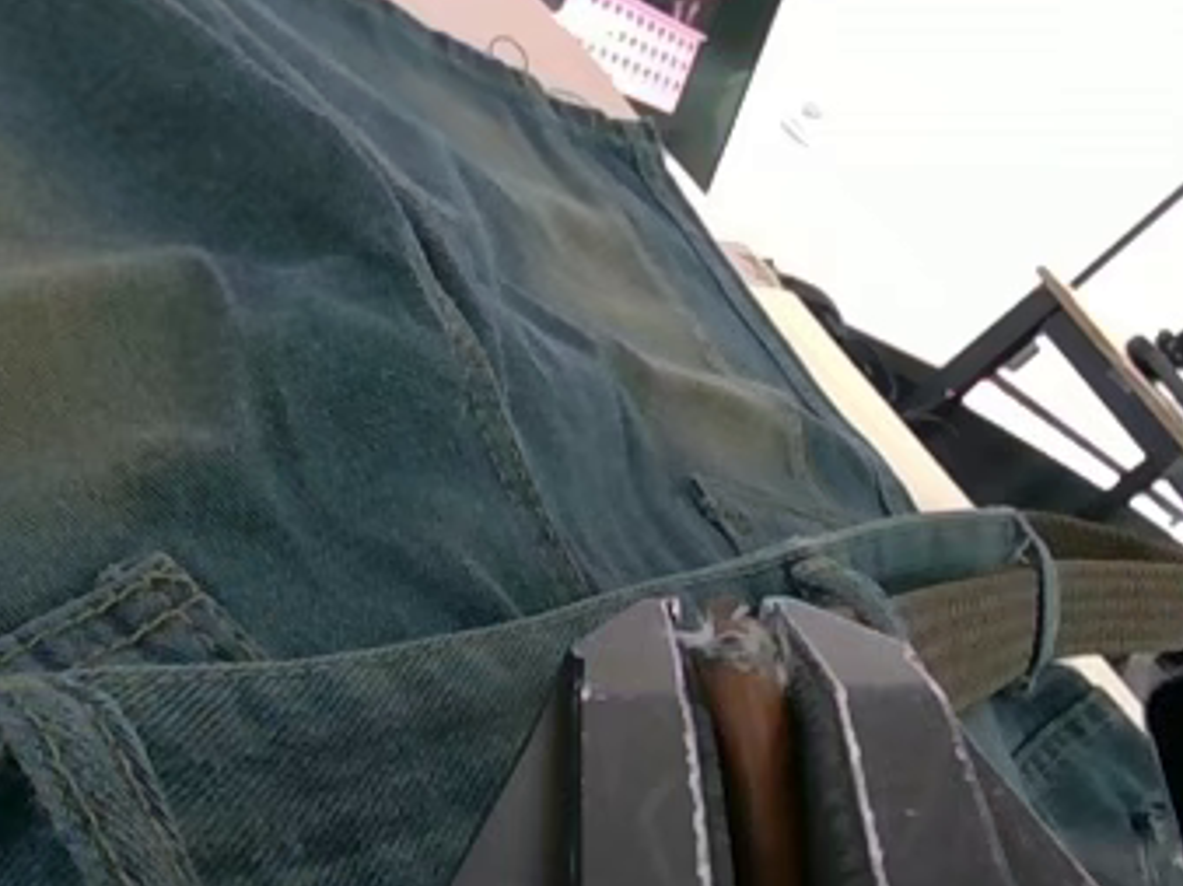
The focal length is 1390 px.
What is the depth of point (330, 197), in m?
0.292
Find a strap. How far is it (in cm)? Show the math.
Position in the image: (1114, 590)
Edges: (1031, 516), (1071, 654)
Size in pixels = √((1071 − 1031)² + (654 − 516)²) = 144 px
Real size ≈ 2.4 cm
Depth = focal length × real size ÷ size in pixels = 1390 × 2.4 ÷ 144 = 23.2 cm
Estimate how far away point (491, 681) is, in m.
0.188
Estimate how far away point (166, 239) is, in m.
0.248
